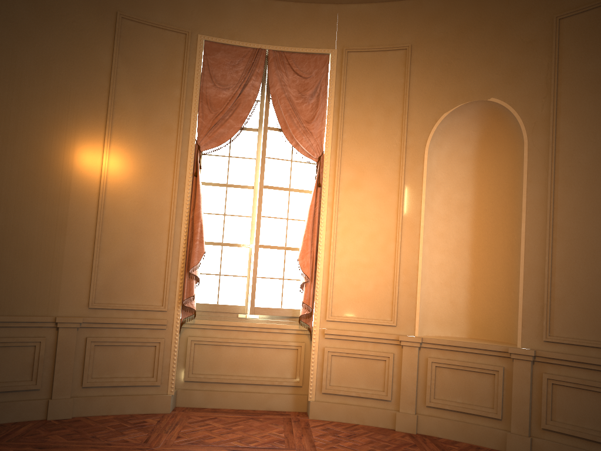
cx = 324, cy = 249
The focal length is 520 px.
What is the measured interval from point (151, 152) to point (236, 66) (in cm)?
126

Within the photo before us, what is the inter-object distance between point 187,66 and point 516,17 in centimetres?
318

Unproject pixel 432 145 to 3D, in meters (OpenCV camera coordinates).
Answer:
(1.06, -1.02, 5.14)

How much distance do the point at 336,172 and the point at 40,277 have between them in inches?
114

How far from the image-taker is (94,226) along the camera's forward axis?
4.81 metres

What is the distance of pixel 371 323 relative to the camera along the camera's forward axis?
16.8 feet

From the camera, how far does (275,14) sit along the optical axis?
545cm

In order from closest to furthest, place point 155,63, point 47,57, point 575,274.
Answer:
point 575,274
point 47,57
point 155,63

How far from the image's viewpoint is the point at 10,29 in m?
4.41

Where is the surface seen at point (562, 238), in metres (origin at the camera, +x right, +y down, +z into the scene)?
(1.98, -0.09, 4.33)

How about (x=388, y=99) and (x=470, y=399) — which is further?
(x=388, y=99)

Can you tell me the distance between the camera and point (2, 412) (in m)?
4.32

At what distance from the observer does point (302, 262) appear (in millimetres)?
5185

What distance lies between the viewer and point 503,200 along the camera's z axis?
16.7 feet

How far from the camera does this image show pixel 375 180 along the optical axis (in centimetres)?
523

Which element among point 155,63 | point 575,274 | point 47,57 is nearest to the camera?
point 575,274

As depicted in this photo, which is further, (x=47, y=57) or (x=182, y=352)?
(x=182, y=352)

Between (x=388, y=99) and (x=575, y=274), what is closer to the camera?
(x=575, y=274)

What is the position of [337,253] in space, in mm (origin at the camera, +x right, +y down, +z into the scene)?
(127, 39, 5244)

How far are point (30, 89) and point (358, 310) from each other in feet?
11.7

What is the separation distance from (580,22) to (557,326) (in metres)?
2.57

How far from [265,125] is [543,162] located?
108 inches

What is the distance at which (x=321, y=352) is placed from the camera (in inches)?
204
